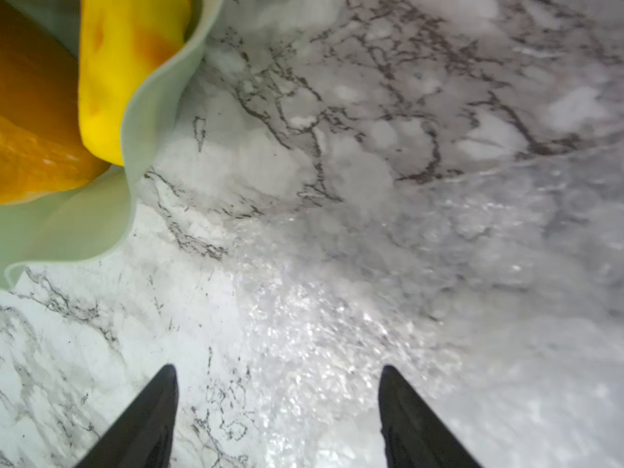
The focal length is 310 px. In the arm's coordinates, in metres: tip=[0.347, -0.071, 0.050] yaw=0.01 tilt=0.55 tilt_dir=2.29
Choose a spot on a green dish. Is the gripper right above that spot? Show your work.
Green dish: at (56, 237)
Where the gripper would land: (309, 318)
Offset right in the picture ≈ -0.080 m
Offset up in the picture ≈ 0.038 m
Picture right, in the arm's axes = (cos(yaw), sin(yaw)) = (cos(0.01), sin(0.01)) = (1.000, 0.010)
Picture up, in the arm's axes = (-sin(yaw), cos(yaw)) = (-0.010, 1.000)
Move = offset right × picture right + offset up × picture up = -0.080 × (1.000, 0.010) + 0.038 × (-0.010, 1.000) = (-0.080, 0.037) m
New position = tip + move = (0.347, -0.071) + (-0.080, 0.037) = (0.267, -0.034) m
Length of the move = √((-0.080)² + 0.037²) = 0.088 m
Lined up (within 0.02 m)? 0.088 ≥ 0.02, so no
